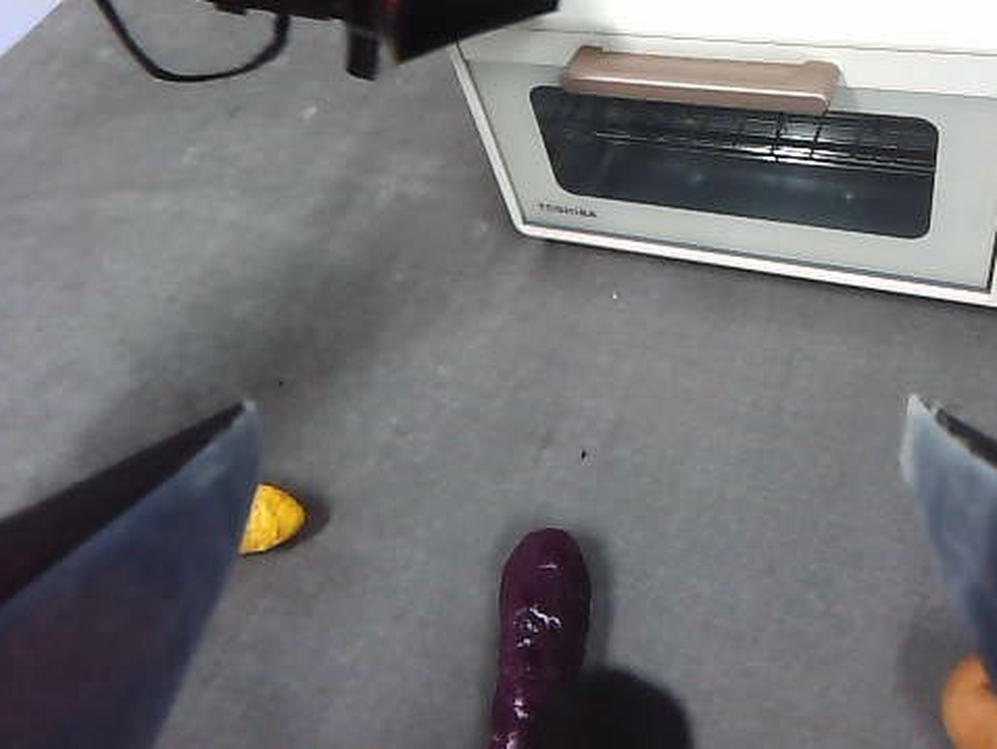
In the camera on the hand, the eggplant @ 539,624 is how much up or down from the gripper center line (centimetres)? Just the number. Count down as positive.
Answer:
25
Would a 15cm advance of the TCP along its approach vector fall short of the eggplant @ 539,624? (yes/no)
Answer:
yes
For alignment with the eggplant @ 539,624, what lateral step should the arm take (centimetres)? Just the number. Positive means right.
Answer:
-3
